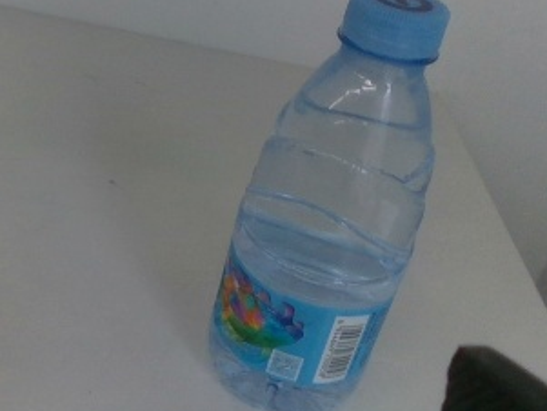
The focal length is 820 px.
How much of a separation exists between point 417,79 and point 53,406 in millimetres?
174

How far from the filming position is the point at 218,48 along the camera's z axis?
62.7cm

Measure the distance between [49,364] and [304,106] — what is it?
143mm

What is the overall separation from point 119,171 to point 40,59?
136 mm

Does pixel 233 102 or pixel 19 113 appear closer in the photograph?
pixel 19 113

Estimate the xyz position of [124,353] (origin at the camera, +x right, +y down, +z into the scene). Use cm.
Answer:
(-6.0, 6.1, 33.3)

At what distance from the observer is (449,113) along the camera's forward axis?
634 millimetres

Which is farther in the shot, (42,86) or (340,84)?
(42,86)

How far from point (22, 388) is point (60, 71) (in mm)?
275

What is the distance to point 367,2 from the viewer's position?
0.24 m

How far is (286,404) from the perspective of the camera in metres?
0.31

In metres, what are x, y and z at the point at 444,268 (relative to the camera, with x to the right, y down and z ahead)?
(0.088, 0.032, 0.449)

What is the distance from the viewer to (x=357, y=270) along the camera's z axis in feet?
0.92

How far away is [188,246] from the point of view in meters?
0.41

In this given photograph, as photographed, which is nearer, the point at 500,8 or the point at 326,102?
the point at 326,102

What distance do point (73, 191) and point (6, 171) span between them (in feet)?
0.12

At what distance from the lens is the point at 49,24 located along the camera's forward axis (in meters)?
0.58

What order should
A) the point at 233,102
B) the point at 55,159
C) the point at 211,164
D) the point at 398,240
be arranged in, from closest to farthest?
the point at 398,240 → the point at 55,159 → the point at 211,164 → the point at 233,102

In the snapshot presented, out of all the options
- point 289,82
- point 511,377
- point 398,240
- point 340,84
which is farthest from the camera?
point 289,82

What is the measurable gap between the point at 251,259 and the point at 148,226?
0.13m

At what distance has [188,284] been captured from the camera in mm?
380

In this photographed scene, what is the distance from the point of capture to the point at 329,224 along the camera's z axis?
0.899ft

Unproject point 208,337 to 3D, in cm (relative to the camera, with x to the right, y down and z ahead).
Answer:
(-2.8, 5.6, 35.4)
